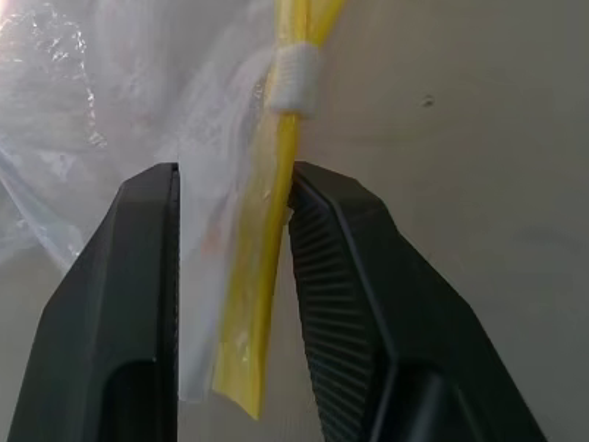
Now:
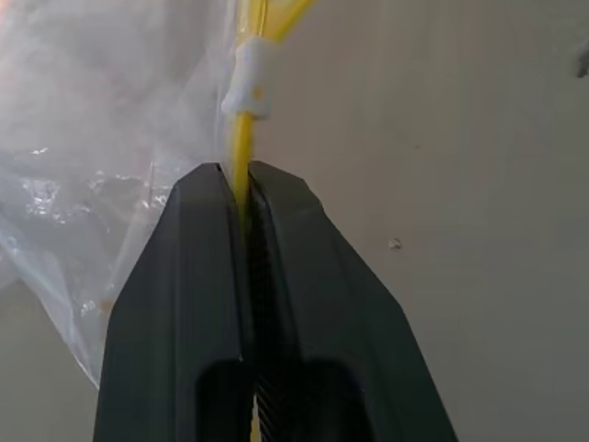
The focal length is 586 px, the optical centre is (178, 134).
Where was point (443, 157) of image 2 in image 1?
[458, 4]
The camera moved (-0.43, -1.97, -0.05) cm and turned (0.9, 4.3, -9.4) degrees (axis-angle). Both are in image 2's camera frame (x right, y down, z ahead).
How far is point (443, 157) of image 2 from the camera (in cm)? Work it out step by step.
Match in image 1: (458, 4)
Lens distortion: small
Without the rotation = (458, 4) rotated by (-0.9, -4.3, 9.4) degrees = (421, 60)
Disparity in y = 60 − 157 = -97 px
Pixels from centre = 60 − 134 = -74 px
Depth = (focal length × move down − pixels from centre × move ahead) / disparity = (586 × (-1.97) − (-74) × (-0.05)) / (-97) = (-1154.42 − 3.7) / (-97) = -1158.12 / (-97) = 11.9 cm
